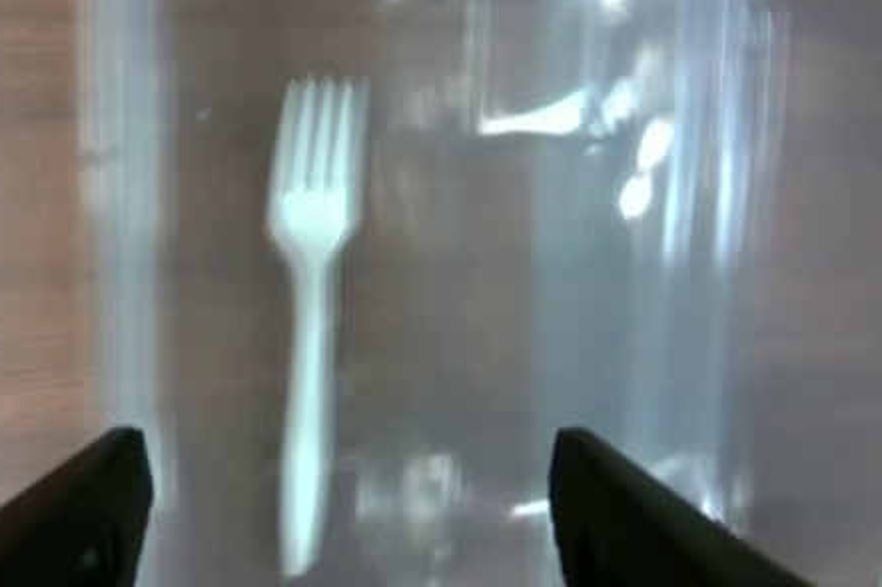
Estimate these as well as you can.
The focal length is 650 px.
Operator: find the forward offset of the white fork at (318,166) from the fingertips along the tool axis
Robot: Roughly 14.4 cm.
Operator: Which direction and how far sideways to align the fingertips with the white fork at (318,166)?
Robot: Estimate: 1.3 cm left.
